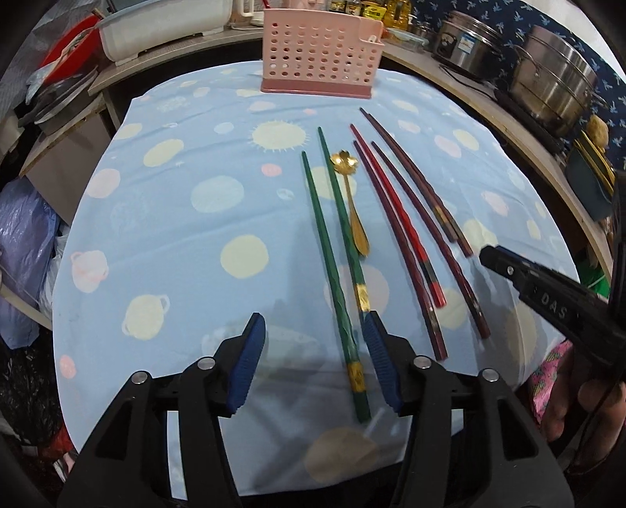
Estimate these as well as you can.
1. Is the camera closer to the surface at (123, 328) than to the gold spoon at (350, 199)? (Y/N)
Y
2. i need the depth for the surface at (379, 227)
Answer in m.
approximately 0.198 m
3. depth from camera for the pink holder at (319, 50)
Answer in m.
approximately 0.261 m
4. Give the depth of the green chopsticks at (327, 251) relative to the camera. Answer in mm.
approximately 178 mm
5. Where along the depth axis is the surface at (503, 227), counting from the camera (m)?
approximately 0.224 m
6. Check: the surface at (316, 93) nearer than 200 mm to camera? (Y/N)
N
